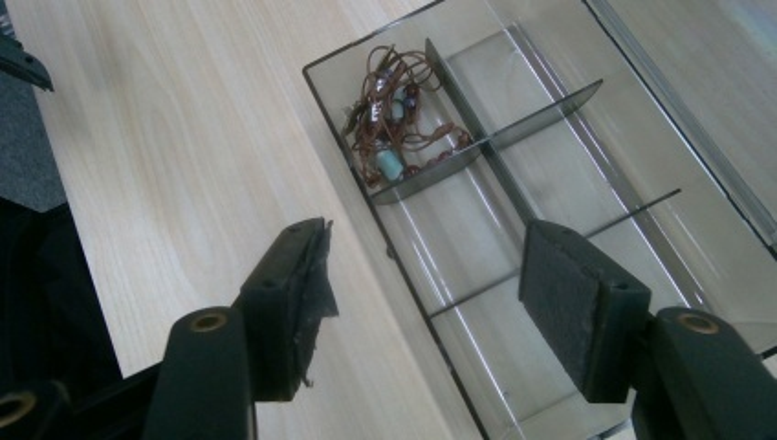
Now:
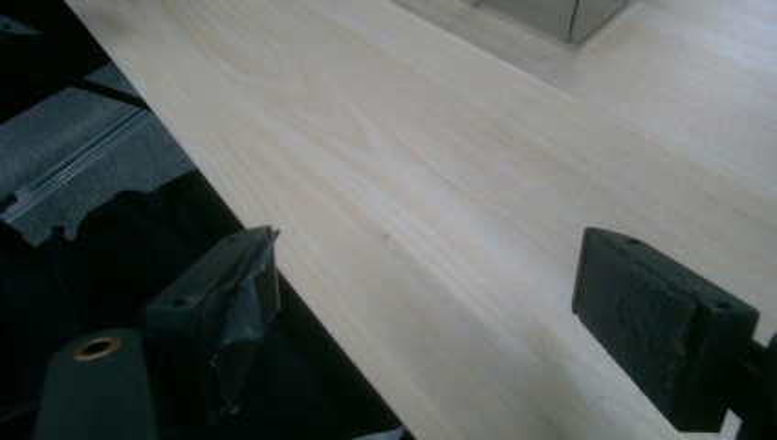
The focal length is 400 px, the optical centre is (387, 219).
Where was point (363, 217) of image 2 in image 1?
out of view
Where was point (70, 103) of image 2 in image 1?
out of view
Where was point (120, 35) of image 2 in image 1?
[72, 139]
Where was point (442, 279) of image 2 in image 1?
out of view
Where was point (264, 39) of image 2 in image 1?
[222, 239]
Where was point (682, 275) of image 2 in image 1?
on the gripper
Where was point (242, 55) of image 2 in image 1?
[196, 254]
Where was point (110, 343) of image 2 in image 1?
on the gripper
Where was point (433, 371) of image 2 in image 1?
out of view
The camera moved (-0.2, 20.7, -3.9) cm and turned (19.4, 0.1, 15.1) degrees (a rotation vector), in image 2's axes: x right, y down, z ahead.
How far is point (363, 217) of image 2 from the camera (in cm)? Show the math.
Match in image 1: out of view, so can't triangulate
Depth ≈ 16.0 cm
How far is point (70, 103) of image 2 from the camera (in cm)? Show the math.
Match in image 1: out of view, so can't triangulate
Depth ≈ 132.5 cm
